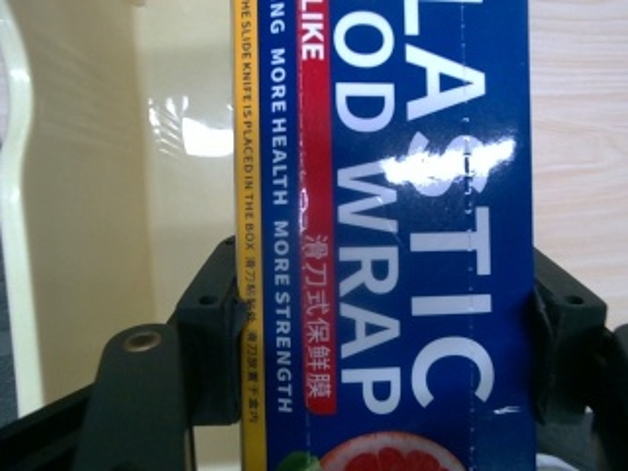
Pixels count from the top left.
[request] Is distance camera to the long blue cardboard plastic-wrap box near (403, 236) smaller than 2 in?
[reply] no
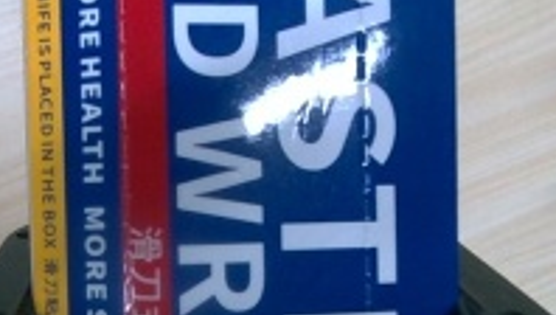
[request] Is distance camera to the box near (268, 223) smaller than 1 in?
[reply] no
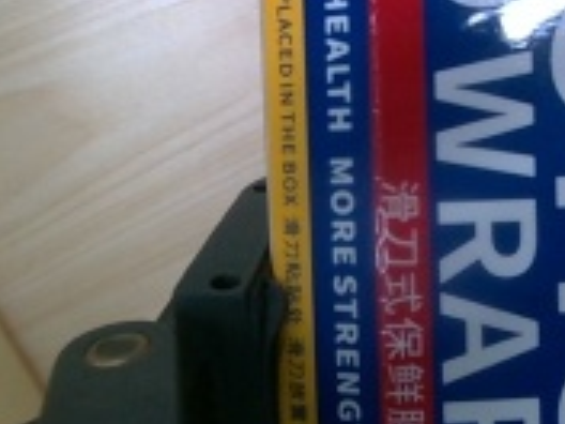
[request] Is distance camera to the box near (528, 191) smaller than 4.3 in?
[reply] yes
